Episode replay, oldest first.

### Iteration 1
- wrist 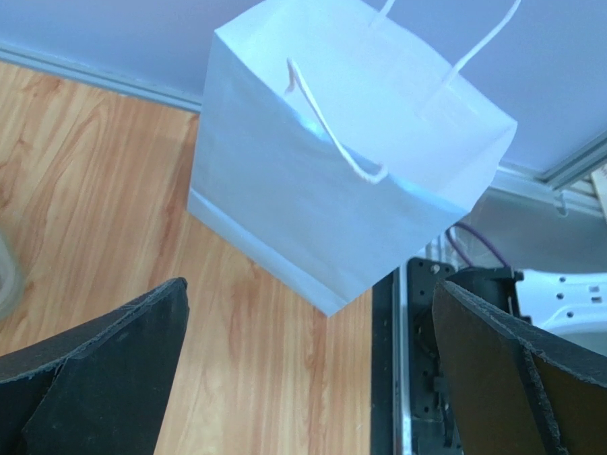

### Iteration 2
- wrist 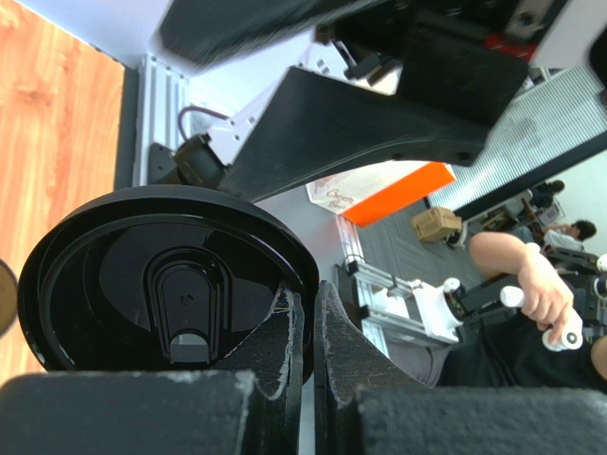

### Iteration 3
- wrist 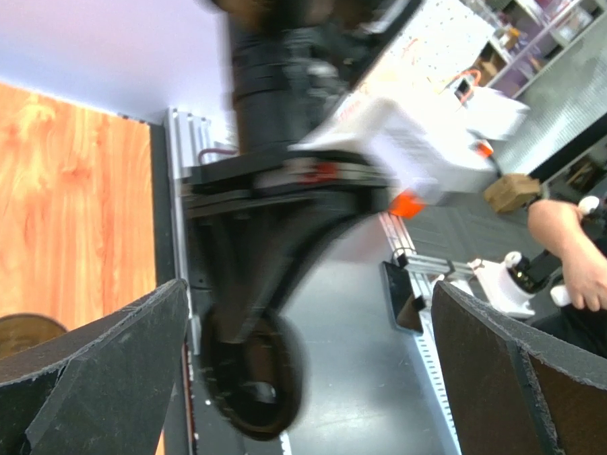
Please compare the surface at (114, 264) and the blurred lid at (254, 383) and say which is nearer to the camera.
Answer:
the blurred lid at (254, 383)
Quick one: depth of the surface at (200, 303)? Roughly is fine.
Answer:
approximately 648 mm
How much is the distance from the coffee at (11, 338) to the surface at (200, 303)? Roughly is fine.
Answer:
approximately 253 mm
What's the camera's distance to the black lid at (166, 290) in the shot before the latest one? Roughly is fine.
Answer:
approximately 142 mm
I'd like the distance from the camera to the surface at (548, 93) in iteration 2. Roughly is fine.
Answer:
approximately 4371 mm
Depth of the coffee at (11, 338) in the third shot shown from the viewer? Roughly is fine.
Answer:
approximately 436 mm
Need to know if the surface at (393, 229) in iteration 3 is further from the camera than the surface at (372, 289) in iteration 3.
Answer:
yes
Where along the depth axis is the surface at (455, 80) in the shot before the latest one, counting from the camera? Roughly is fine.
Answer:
approximately 183 mm
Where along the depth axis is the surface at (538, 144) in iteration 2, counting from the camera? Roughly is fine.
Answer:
approximately 4341 mm
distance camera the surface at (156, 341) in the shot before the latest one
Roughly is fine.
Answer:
approximately 151 mm
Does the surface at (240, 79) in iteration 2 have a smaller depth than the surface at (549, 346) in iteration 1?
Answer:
no
